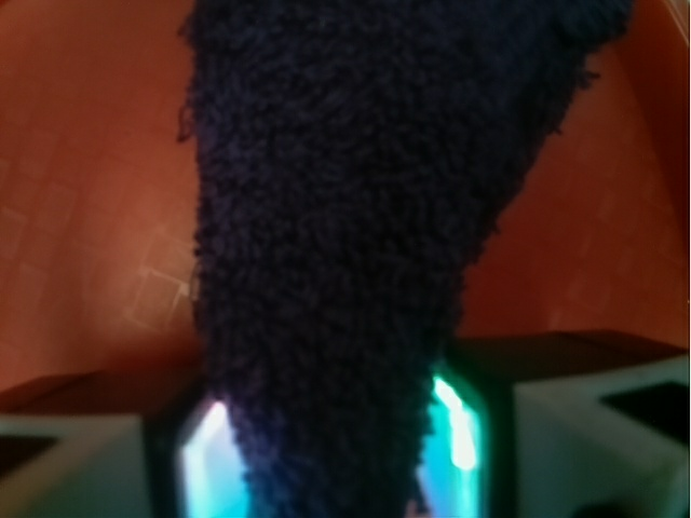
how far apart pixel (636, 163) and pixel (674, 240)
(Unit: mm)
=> About 18mm
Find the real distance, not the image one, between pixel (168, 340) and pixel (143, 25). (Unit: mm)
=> About 60mm
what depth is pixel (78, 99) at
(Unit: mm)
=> About 64mm
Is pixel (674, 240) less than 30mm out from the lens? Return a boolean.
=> False
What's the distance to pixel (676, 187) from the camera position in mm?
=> About 67mm
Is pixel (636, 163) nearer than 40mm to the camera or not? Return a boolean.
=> False
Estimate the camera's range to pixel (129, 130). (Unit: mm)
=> About 64mm
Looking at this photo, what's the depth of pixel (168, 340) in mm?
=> About 65mm
